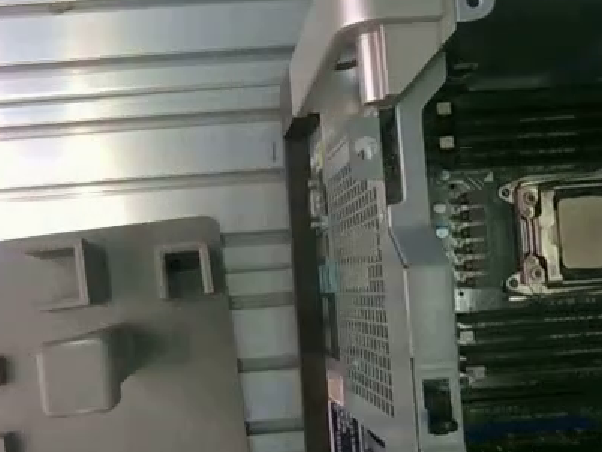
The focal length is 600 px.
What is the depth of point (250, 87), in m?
0.38
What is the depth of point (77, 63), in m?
0.38
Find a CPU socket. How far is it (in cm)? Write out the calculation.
Position in the image: (584, 223)
Opposite edges: (579, 174), (588, 291)
Size in pixels = sqrt((588 - 579)^2 + (291 - 174)^2) = 117 px
True size ≈ 7.2 cm
Depth = focal length * true size / size in pixels = 600 * 7.2 / 117 = 36.9 cm
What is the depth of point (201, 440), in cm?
36.5
